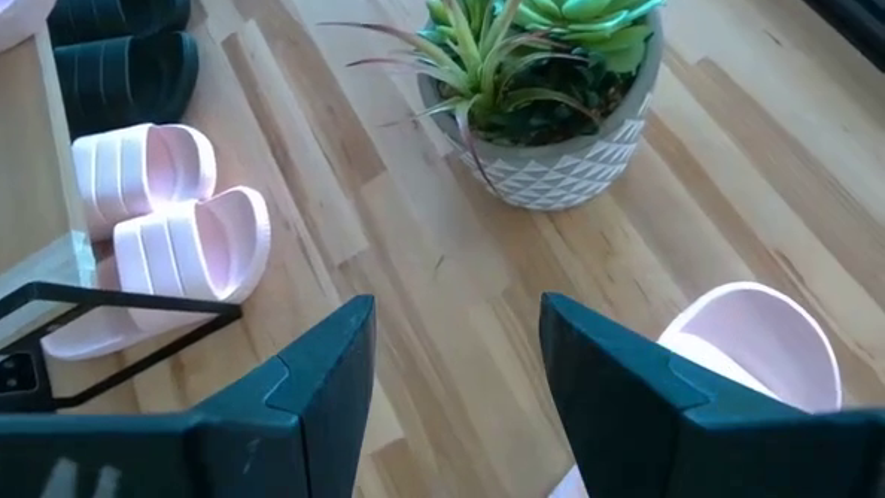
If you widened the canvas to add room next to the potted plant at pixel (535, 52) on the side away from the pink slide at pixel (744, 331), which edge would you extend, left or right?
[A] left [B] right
[A]
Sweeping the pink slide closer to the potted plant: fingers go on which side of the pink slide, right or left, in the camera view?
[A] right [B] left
[A]
